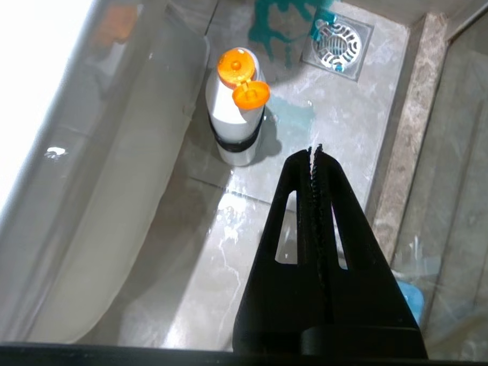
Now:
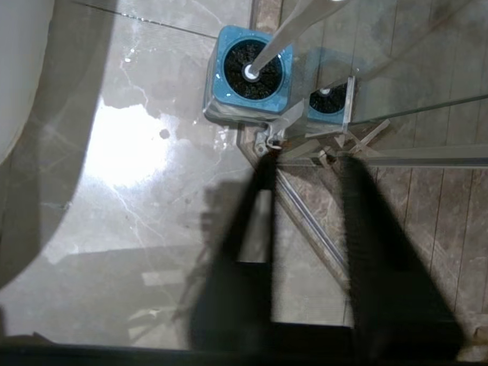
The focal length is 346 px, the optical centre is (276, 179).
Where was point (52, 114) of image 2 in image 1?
[143, 288]
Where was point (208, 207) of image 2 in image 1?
out of view
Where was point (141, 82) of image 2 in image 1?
[237, 264]
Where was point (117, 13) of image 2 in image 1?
[227, 190]
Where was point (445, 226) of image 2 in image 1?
out of view
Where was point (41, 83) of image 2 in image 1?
[139, 256]
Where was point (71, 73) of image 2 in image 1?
[170, 248]
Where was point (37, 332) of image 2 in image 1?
out of view
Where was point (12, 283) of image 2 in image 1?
out of view
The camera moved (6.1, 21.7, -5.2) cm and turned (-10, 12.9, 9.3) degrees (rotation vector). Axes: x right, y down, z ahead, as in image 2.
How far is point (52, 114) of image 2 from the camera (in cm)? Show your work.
Same point in image 1: (143, 288)
Lens distortion: small
Corrected for the turn = (143, 288) rotated by (10, -12.9, -9.3) degrees = (70, 261)
Disparity in y = 261 - 114 = 147 px
Pixels from centre = 261 - 179 = 82 px
Depth = (focal length · move down - pixels from centre · move ahead) / disparity = (346 · 21.7 - 82 · (-5.2)) / 147 = (7508.2 - (-426.4)) / 147 = 7934.6 / 147 = 54.0 cm
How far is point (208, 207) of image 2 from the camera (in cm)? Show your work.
Same point in image 1: out of view, so can't triangulate
Depth ≈ 60.8 cm
